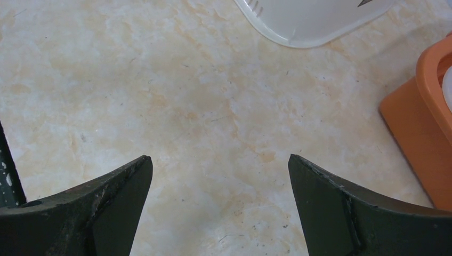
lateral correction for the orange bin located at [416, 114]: Right: 22.8 cm
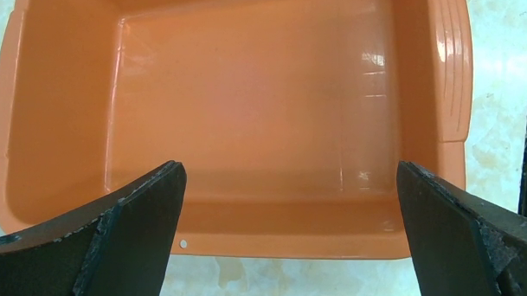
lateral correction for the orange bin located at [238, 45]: Left: 5.5 cm
